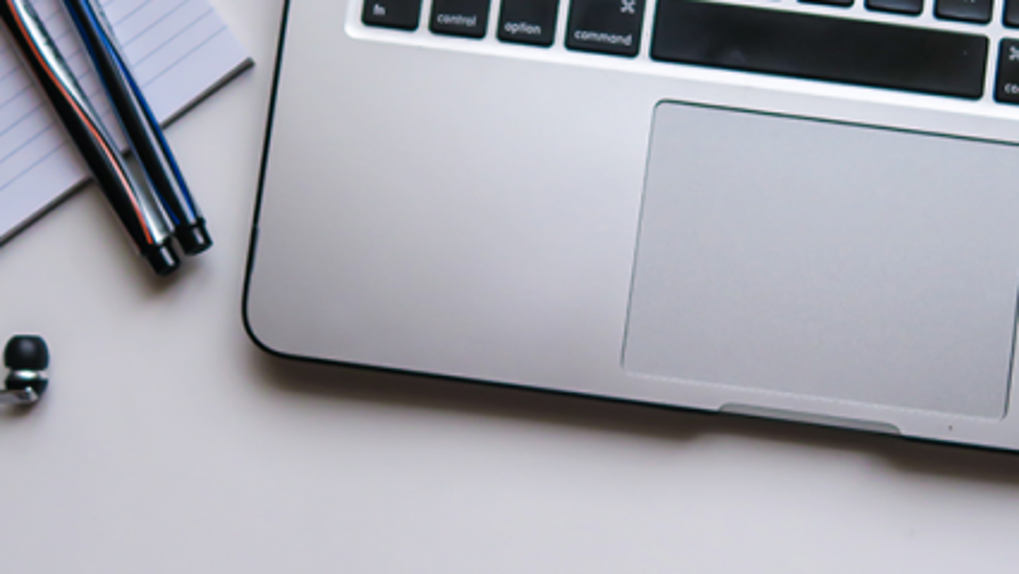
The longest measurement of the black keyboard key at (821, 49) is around 9.1 centimeters.
